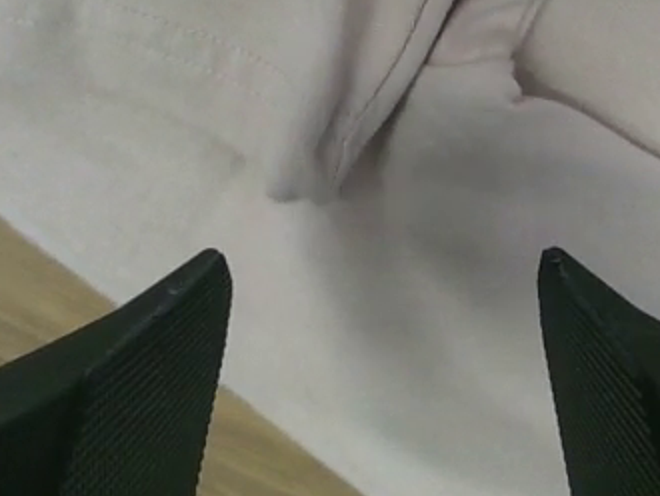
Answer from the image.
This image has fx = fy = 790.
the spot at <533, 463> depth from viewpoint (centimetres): 20
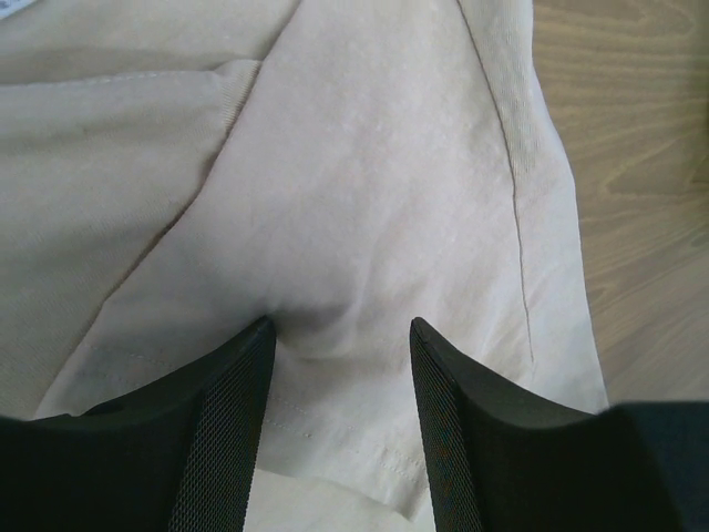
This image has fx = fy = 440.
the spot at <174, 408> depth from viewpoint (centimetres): 7
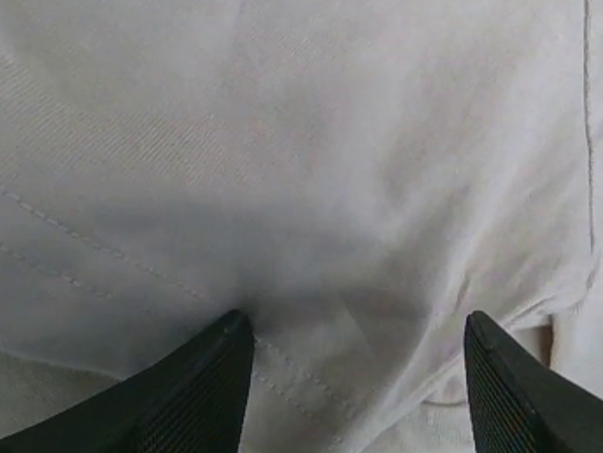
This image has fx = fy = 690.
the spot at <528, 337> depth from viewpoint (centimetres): 21
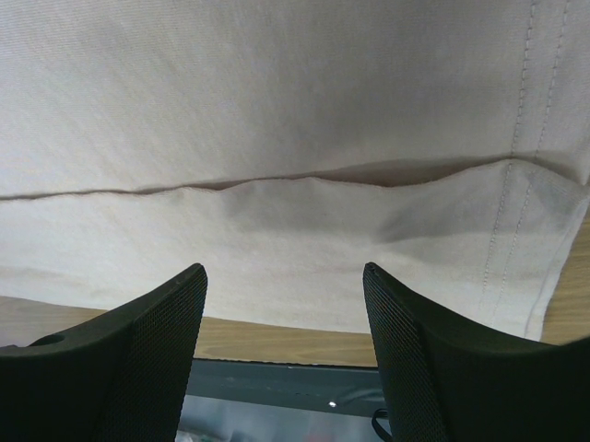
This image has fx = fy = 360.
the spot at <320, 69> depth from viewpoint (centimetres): 11
